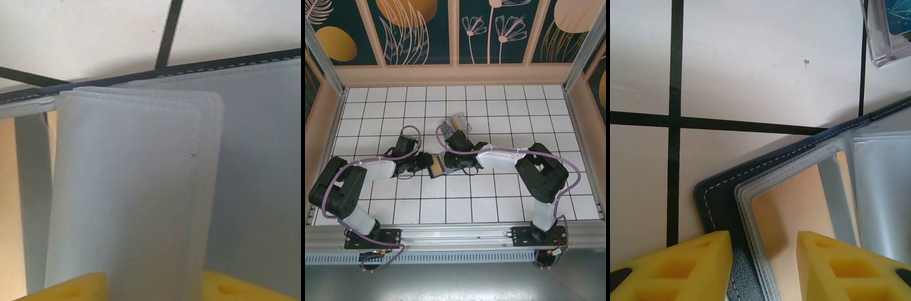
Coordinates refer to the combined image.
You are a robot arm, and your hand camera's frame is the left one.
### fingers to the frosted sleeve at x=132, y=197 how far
2.4 cm

